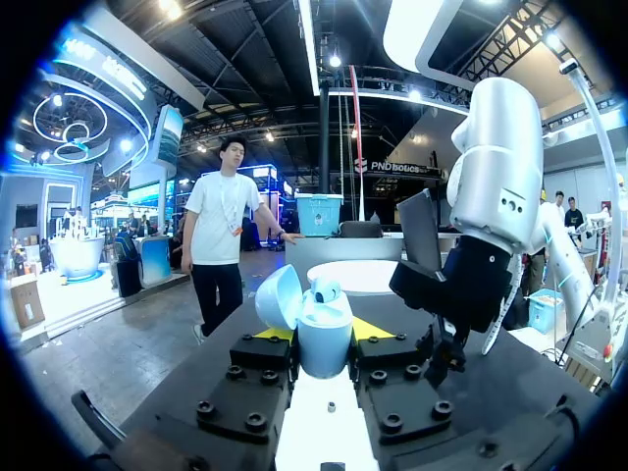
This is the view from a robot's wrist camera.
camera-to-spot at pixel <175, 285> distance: 2.68 m
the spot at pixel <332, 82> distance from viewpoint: 2.59 m
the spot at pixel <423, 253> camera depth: 1.08 m
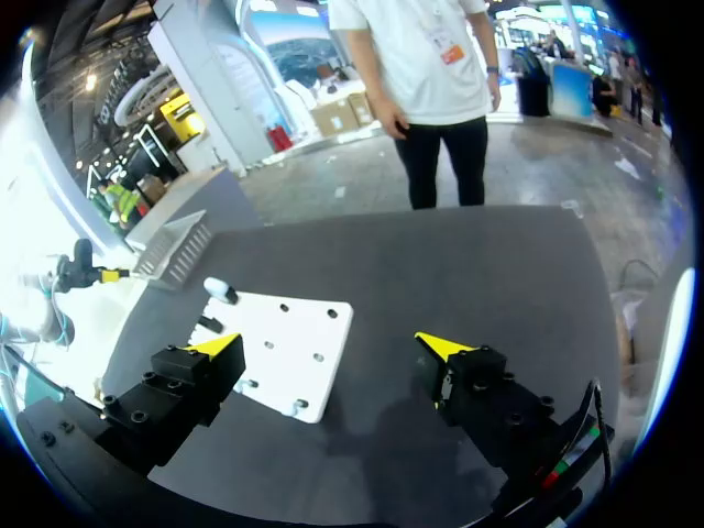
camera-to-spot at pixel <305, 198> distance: 2.13 m
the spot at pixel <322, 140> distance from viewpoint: 2.91 m
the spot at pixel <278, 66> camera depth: 2.73 m
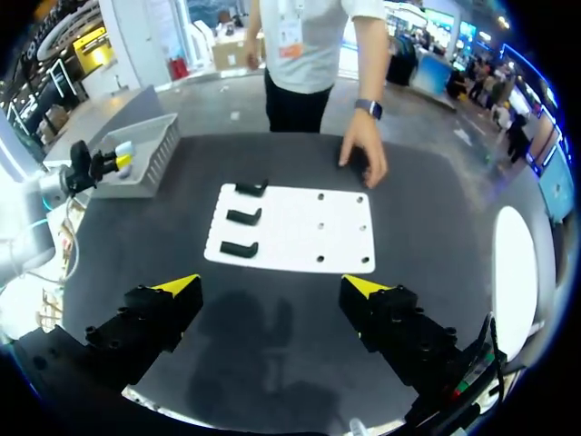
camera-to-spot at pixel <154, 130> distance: 0.45 m
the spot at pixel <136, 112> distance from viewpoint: 0.77 m
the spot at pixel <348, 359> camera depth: 0.23 m
